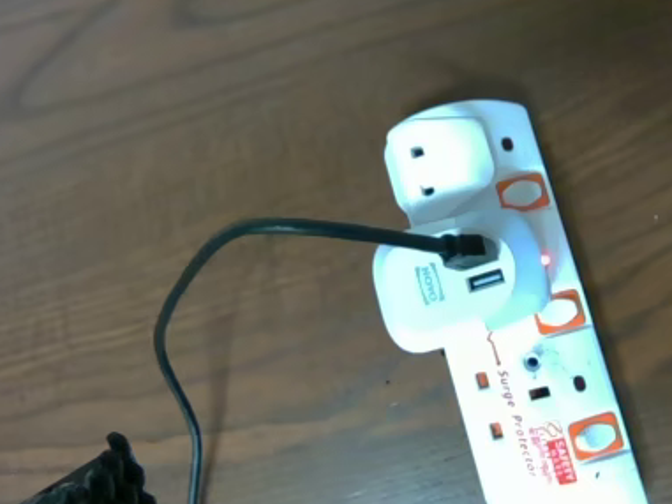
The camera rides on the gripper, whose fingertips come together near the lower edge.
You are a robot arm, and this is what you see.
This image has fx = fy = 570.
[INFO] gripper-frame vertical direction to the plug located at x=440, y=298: Down
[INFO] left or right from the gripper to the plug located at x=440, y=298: Right
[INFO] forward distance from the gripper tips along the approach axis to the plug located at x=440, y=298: 5.2 inches
